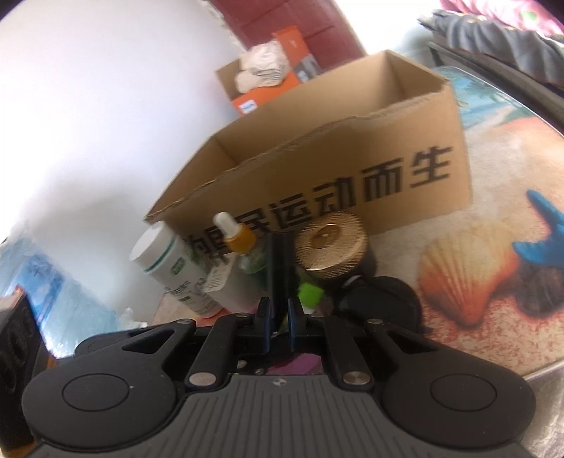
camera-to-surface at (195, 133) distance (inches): 45.8
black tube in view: yes
